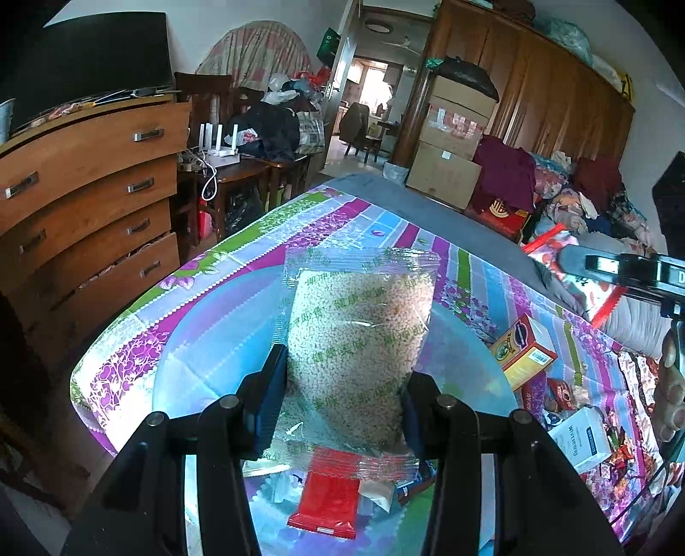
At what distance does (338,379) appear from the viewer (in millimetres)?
101

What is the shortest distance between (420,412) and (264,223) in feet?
2.022

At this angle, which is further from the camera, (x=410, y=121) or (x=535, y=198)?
(x=410, y=121)

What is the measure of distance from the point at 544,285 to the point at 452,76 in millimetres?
1395

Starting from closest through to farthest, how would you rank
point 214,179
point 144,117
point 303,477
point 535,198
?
point 303,477
point 144,117
point 214,179
point 535,198

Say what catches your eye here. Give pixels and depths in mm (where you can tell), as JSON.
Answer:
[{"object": "clear grain bag", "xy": [358, 338]}, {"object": "pale bowl", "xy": [206, 342], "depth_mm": 323}]

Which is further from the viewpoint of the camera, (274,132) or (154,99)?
(274,132)

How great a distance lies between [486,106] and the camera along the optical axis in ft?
4.022

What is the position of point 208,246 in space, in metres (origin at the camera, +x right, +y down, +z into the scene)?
(-0.772, -0.225, 1.384)

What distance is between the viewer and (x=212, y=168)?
100.1 centimetres

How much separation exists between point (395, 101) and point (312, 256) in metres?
4.732

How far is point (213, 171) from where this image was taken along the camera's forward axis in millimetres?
1012

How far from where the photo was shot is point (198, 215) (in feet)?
4.107

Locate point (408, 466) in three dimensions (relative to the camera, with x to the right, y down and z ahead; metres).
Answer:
(0.029, 0.080, 0.093)

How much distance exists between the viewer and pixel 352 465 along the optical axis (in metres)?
0.096

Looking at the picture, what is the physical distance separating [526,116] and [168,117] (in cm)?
229.6

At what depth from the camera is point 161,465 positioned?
0.154 feet

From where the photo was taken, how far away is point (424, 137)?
148.0 centimetres
